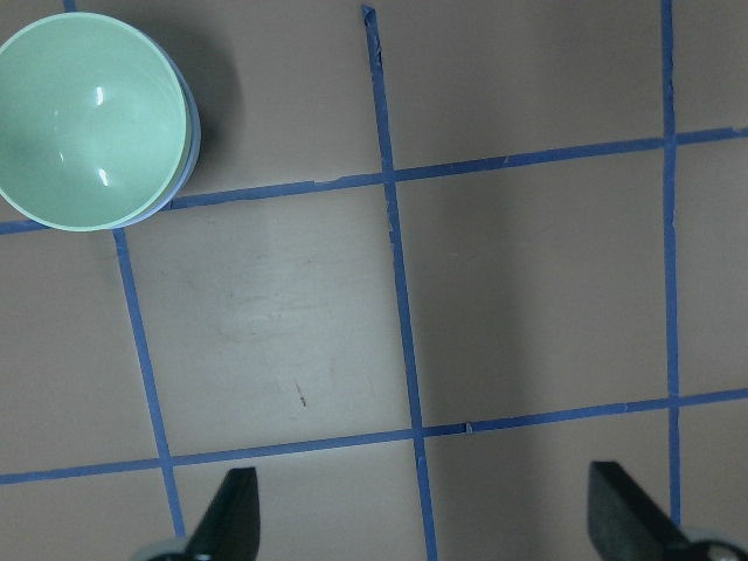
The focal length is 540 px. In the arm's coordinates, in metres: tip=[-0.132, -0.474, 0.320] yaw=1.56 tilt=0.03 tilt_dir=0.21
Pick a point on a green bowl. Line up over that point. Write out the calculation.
Green bowl: pixel (95, 113)
Where the gripper would land: (391, 294)
Offset right in the picture ≈ -0.239 m
Offset up in the picture ≈ 0.158 m
Picture right, in the arm's axes = (cos(yaw), sin(yaw)) = (cos(1.56), sin(1.56)) = (0.011, 1.000)
Picture up, in the arm's axes = (-sin(yaw), cos(yaw)) = (-1.000, 0.011)
Move = offset right · picture right + offset up · picture up = -0.239 · (0.011, 1.000) + 0.158 · (-1.000, 0.011) = (-0.161, -0.237) m
Goal = tip + move = (-0.132, -0.474) + (-0.161, -0.237) = (-0.293, -0.711) m
Length of the move = √((-0.161)² + (-0.237)²) = 0.287 m
Lined up already (within 0.02 m)? 0.287 ≥ 0.02, so no
